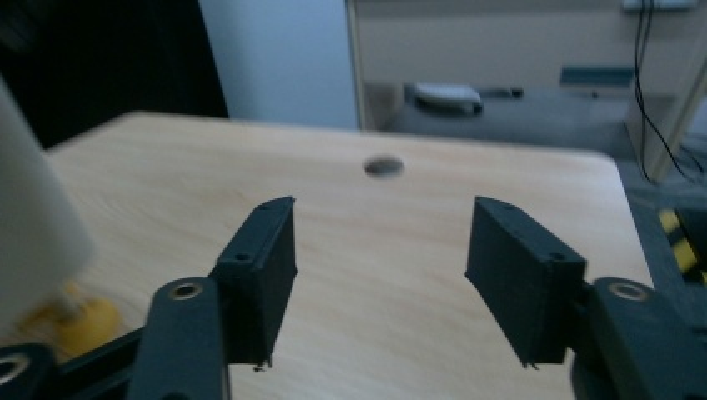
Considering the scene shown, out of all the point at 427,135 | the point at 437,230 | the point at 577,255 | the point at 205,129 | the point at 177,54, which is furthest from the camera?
the point at 427,135

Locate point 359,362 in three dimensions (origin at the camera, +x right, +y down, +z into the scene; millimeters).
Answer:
(4, 108, 238)

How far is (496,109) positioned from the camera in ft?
6.49

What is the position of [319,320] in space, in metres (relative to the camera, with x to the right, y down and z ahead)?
(-0.025, 0.090, 0.268)

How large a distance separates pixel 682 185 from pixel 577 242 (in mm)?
1403

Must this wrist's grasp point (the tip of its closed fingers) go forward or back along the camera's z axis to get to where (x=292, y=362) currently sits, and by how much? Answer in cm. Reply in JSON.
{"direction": "forward", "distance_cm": 13.0}

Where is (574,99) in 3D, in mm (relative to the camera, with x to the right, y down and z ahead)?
(1215, -551, 1970)

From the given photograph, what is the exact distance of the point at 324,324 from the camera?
0.27 m

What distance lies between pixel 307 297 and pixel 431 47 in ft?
4.46

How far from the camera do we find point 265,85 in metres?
1.80

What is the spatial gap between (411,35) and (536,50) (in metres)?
0.46

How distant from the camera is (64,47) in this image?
130.5 cm

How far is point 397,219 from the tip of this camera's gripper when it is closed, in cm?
24.7

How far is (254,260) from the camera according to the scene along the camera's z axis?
2.79 inches

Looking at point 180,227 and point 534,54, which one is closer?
point 180,227

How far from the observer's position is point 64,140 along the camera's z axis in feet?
4.52

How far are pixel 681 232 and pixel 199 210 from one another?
1.36 metres

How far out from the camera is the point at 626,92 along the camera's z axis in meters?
1.23

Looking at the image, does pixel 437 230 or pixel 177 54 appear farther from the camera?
pixel 177 54

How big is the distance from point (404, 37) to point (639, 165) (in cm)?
105.7

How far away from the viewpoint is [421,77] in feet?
4.94

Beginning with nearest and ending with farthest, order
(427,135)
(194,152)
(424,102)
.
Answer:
(194,152) < (427,135) < (424,102)

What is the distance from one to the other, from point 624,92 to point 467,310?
1368 mm

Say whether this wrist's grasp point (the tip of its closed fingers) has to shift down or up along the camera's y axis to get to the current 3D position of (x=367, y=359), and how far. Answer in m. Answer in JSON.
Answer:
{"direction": "down", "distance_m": 0.099}

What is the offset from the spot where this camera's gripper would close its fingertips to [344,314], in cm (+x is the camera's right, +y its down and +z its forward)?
(-1.5, 7.9, 15.8)

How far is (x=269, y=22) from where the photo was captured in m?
1.60

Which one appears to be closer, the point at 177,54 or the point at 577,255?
the point at 577,255
